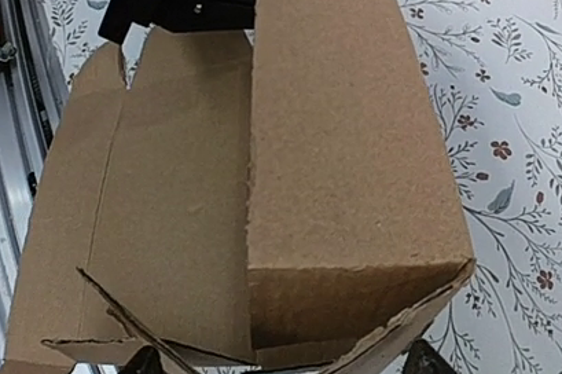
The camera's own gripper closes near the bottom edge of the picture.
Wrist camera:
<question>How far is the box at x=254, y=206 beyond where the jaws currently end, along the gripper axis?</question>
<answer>22 mm</answer>
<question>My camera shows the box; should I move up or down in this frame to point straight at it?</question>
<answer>Up</answer>
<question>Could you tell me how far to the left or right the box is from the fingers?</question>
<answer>6 mm left</answer>
